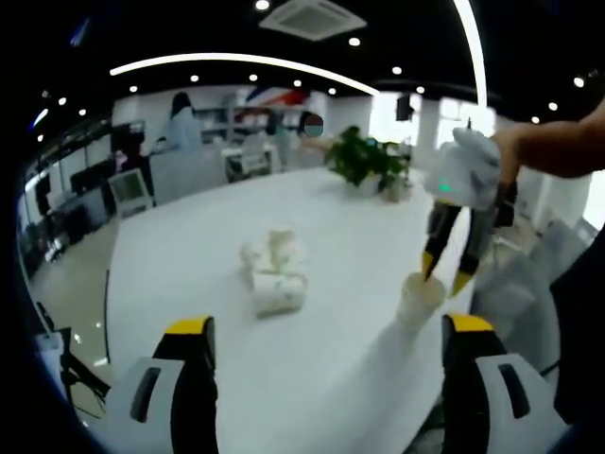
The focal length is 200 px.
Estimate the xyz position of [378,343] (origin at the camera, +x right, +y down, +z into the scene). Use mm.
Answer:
(89, 181, 283)

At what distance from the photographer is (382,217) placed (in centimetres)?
73.3

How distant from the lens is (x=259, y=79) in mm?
4111

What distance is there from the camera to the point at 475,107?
129.45 inches

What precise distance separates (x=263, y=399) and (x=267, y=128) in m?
5.491

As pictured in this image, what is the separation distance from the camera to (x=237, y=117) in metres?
4.204

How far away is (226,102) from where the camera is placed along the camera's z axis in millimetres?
3830

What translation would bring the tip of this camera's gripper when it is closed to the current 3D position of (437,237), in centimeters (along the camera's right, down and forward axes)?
(15.0, -4.3, 10.9)

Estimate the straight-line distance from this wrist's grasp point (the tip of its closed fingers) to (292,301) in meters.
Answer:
0.216

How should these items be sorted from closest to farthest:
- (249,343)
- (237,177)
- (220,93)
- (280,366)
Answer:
(280,366) → (249,343) → (237,177) → (220,93)

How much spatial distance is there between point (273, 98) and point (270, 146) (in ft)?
9.999

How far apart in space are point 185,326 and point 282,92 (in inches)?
248.61

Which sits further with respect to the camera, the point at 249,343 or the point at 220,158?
the point at 220,158

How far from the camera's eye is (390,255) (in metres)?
0.509

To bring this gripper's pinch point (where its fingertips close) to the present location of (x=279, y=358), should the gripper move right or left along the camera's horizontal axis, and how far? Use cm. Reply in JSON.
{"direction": "left", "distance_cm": 6.4}

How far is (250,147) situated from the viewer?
2.644m

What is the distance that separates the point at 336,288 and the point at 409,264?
21.0 centimetres

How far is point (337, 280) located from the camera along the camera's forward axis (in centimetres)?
42.0

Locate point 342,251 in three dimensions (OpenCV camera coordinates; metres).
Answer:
(0.048, 0.049, 0.519)

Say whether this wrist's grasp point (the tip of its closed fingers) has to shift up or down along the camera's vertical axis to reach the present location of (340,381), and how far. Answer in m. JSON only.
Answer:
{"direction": "down", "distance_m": 0.159}

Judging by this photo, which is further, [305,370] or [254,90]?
[254,90]

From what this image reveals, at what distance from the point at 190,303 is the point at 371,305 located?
362 millimetres

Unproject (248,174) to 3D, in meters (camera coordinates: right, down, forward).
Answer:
(-1.112, -0.847, 2.725)

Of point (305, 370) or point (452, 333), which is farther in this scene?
point (305, 370)

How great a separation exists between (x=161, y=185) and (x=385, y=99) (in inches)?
237.01

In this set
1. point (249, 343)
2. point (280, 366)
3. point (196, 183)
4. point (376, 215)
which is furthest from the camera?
point (196, 183)

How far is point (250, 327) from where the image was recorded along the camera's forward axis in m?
0.299
